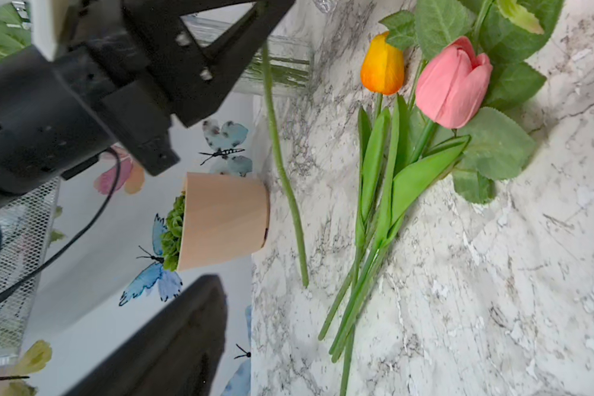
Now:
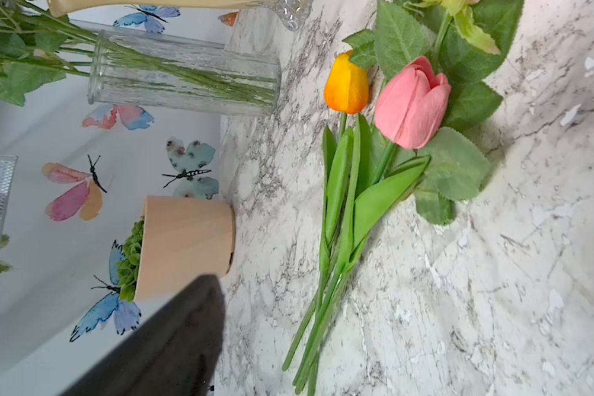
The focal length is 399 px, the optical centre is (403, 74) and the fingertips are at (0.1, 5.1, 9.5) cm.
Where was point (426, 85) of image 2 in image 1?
[468, 65]
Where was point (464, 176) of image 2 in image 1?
[506, 156]
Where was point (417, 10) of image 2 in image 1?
out of view
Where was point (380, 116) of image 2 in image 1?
[420, 96]
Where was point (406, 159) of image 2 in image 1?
[445, 139]
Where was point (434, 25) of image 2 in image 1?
[474, 5]
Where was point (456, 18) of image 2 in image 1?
out of view
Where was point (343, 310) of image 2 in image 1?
[379, 284]
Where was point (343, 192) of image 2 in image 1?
[379, 171]
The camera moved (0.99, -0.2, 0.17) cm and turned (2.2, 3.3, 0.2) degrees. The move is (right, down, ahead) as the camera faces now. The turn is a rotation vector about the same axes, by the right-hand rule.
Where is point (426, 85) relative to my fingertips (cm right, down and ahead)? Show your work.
In image 1: (468, 65)
Lens distortion: small
Corrected for the turn = (468, 65) rotated by (-2.2, -3.3, -0.2) degrees = (445, 80)
Parallax in x = 445 - 426 = 19 px
Pixels from centre = 445 - 403 = 42 px
Depth = (focal length * move right - pixels from centre * move ahead) / parallax = (399 * 0.99 - 42 * 0.17) / 19 = (395.01 - 7.14) / 19 = 387.87 / 19 = 20.4 cm
Right of the camera = (x - centre x) * depth / focal length = (426 - 403) * 20.4 / 399 = 1.2 cm
Down from the camera = (y - centre y) * depth / focal length = (85 - 74) * 20.4 / 399 = 0.6 cm
Offset = (right, down, depth) - fingertips = (1.2, 0.6, 20.4) - (0.1, 5.1, 9.5) = (1.1, -4.5, 10.9) cm
Would the fingertips close on that exact spot? no
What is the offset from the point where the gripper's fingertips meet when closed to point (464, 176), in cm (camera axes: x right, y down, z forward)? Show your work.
In image 1: (506, 156)
Lens distortion: small
Corrected for the turn = (506, 156) rotated by (-2.2, -3.3, -0.2) degrees = (483, 171)
Parallax in x = 483 - 464 = 19 px
Pixels from centre = 483 - 403 = 80 px
Depth = (focal length * move right - pixels from centre * move ahead) / parallax = (399 * 0.99 - 80 * 0.17) / 19 = (395.01 - 13.6) / 19 = 381.41 / 19 = 20.1 cm
Right of the camera ≈ 3.1 cm
Down from the camera ≈ 4.8 cm
Offset = (right, down, depth) - fingertips = (3.1, 4.8, 20.1) - (0.1, 5.1, 9.5) = (3.0, -0.3, 10.6) cm
Would the fingertips close on that exact spot? no
